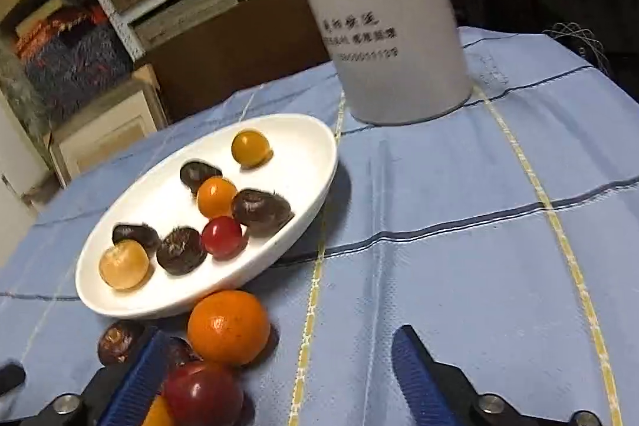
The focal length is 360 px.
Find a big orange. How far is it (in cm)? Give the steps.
Position in the image: (228, 327)
Edges: (189, 316), (269, 337)
Apparent size = √((269 - 189)² + (337 - 316)²) = 83 px
True size ≈ 4.5 cm
Distance from the camera = focal length · true size / apparent size = 360 · 4.5 / 83 = 19.5 cm
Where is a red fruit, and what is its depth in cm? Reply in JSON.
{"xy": [203, 395], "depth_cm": 15.5}
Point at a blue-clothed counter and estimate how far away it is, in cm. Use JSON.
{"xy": [486, 247], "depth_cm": 18.6}
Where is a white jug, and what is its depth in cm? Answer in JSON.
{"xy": [385, 0], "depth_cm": 24.8}
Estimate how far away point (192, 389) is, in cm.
15.6
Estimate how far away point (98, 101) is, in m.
1.194
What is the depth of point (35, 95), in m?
1.317
